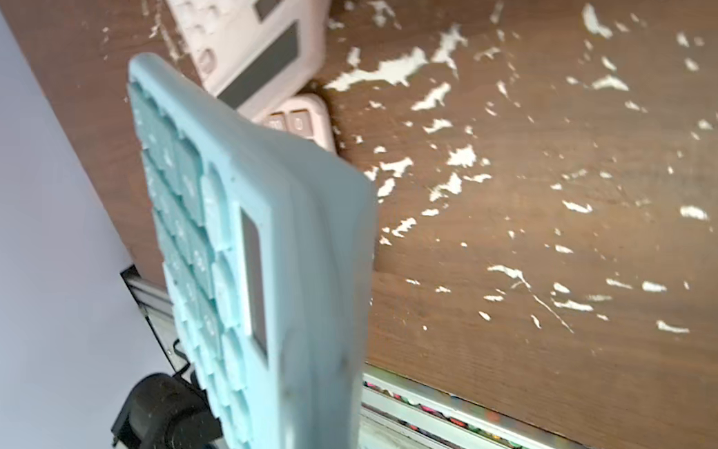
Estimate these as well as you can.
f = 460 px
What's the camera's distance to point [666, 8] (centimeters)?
17 cm.

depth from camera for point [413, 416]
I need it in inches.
15 in.

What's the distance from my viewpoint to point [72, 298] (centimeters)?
65 cm.

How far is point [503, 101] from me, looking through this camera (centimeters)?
21 cm.

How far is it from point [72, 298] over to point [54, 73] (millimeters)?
319 mm.

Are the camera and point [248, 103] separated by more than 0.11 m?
Yes.

